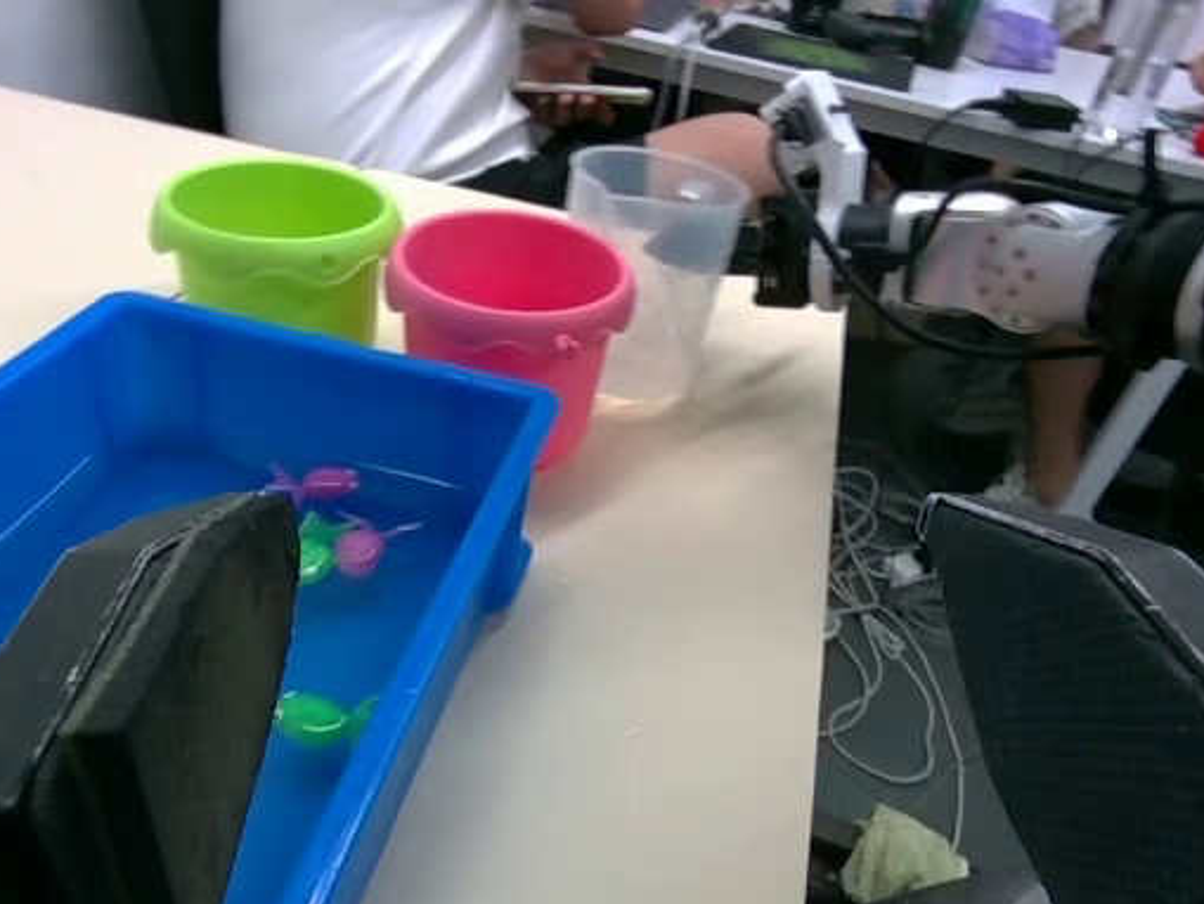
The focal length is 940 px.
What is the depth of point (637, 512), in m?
0.451
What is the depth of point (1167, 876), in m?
0.064
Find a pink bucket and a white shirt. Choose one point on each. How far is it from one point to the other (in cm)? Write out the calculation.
Pink bucket: at (514, 278), depth ~ 46.7 cm
White shirt: at (384, 84), depth ~ 95.4 cm
Gap across the image ~ 38.3 cm
Depth gap = 95.4 - 46.7 = 48.7 cm
Distance = sqrt(gap across the image**2 + depth gap**2) = sqrt(38.3**2 + 48.7**2) = 62.0 cm
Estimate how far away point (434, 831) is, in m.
0.297
